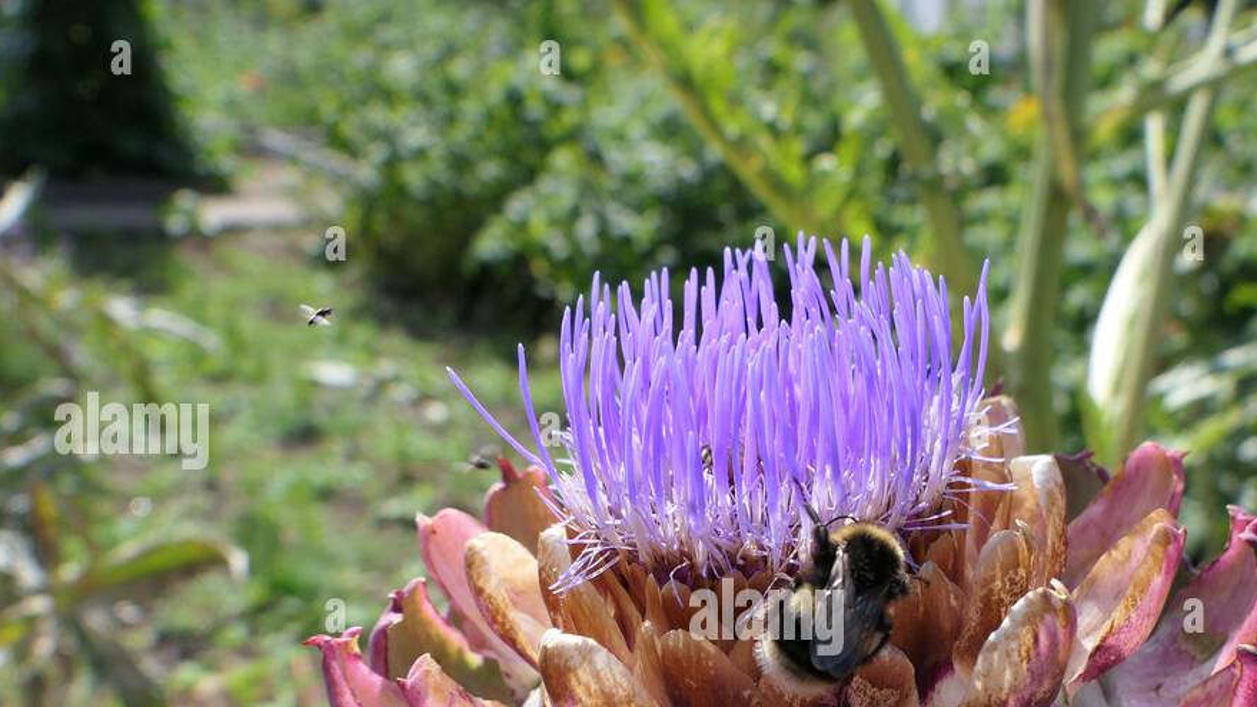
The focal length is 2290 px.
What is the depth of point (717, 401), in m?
0.271
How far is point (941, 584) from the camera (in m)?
0.263
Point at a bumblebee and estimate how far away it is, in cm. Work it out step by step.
Pixel: (835, 604)
Endpoints: (790, 676), (888, 530)
Size in the image = sqrt((888 - 790)**2 + (676 - 530)**2) = 176 px
True size ~ 1.9 cm
Distance = focal length * true size / size in the image = 2290 * 1.9 / 176 = 24.7 cm
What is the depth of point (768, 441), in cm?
26.7
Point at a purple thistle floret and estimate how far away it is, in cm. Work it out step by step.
Pixel: (755, 412)
Endpoints: (529, 460), (983, 359)
Size in the image = sqrt((983 - 529)**2 + (460 - 359)**2) = 465 px
True size ~ 5.5 cm
Distance = focal length * true size / size in the image = 2290 * 5.5 / 465 = 27.1 cm
